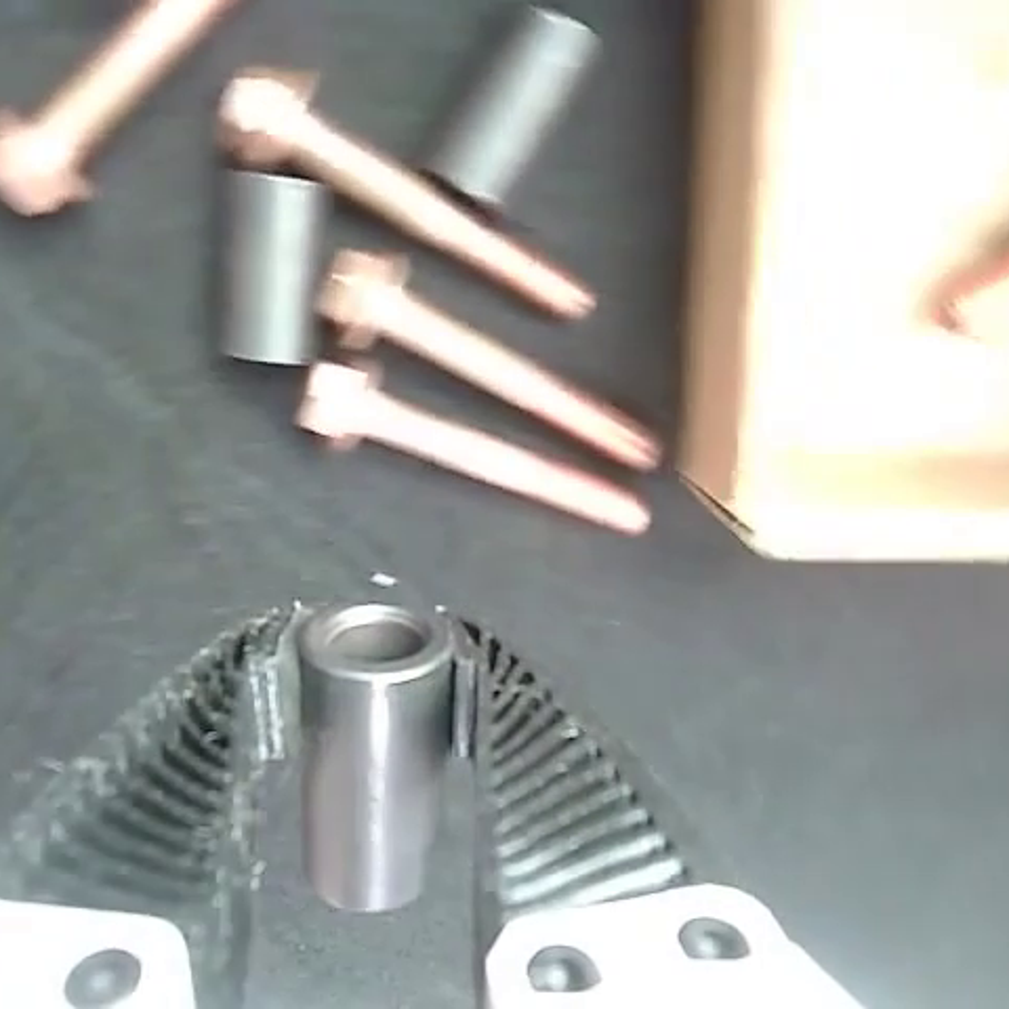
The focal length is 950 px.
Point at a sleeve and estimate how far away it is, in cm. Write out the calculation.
Pixel: (375, 759)
Endpoints: (377, 606), (377, 911)
Span in the image = 911 - 606 = 305 px
Physical span: about 4.1 cm
Distance = focal length * physical span / span in the image = 950 * 4.1 / 305 = 12.8 cm
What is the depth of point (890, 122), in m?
0.195
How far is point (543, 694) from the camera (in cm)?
11.2
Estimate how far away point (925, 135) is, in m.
0.196
